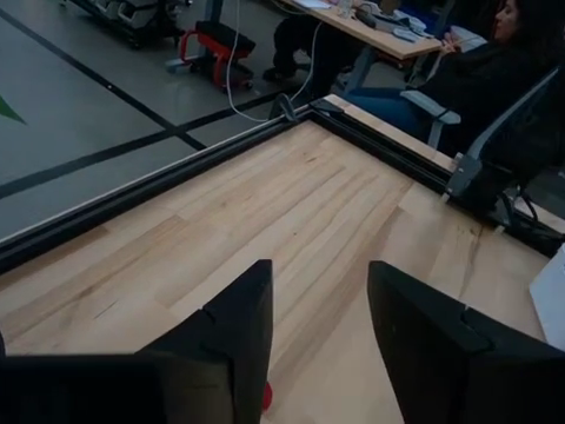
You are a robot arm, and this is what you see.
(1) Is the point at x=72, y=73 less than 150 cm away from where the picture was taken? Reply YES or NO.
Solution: NO
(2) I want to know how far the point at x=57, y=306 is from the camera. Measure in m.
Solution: 0.347 m
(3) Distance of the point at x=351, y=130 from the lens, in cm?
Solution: 78.4 cm
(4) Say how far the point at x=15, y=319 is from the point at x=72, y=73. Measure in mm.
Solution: 2474 mm
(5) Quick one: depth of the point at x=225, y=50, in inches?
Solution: 105.7 in
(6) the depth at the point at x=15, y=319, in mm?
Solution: 328 mm
